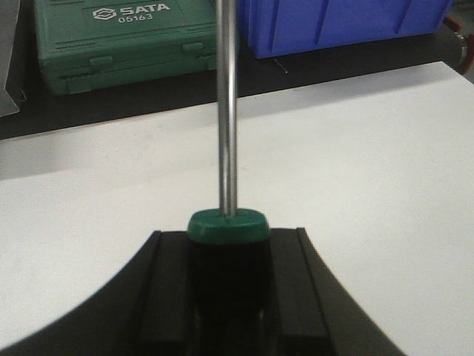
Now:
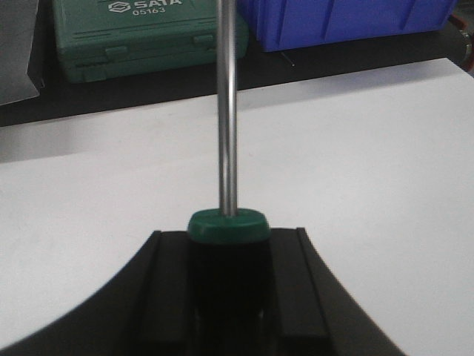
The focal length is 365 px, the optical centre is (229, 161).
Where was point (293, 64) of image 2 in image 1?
[286, 71]
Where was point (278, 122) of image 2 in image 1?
[272, 132]
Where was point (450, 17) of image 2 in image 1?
[445, 19]
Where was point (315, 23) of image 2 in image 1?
[308, 28]
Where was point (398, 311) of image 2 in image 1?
[403, 336]
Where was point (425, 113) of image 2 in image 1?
[422, 119]
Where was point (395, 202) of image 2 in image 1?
[396, 216]
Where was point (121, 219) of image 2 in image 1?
[108, 242]
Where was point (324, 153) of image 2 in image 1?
[321, 165]
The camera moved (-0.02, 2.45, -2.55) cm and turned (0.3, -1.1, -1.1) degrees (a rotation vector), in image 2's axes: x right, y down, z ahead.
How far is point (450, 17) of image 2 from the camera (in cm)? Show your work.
In image 1: (445, 19)
Lens distortion: small
With the camera's turn undone = (445, 19) rotated by (-0.3, 1.1, 1.1) degrees = (457, 24)
Shift in x = 457 - 450 = 7 px, too small to triangulate
Depth by eye ≈ 89.7 cm
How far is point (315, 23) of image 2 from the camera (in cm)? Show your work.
In image 1: (308, 28)
Lens distortion: small
With the camera's turn undone = (308, 28) rotated by (-0.3, 1.1, 1.1) degrees = (318, 31)
Shift in y = 31 - 23 = 8 px, too small to triangulate
Depth by eye ≈ 72.5 cm
